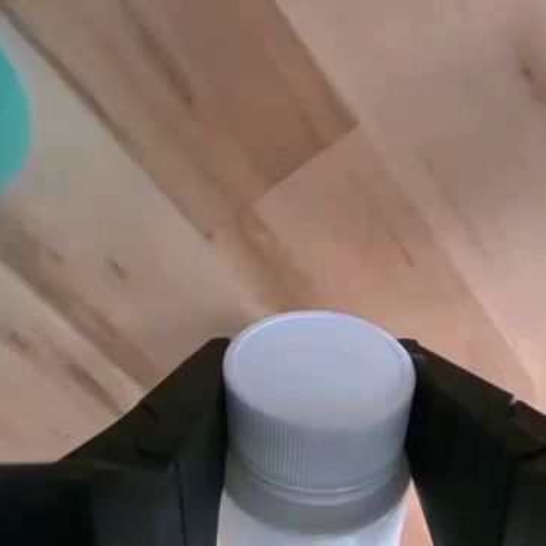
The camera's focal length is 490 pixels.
Q1. For a two-finger grasp, how wide is the ribbed white cap (centimetres)?
A1. 3.1 centimetres

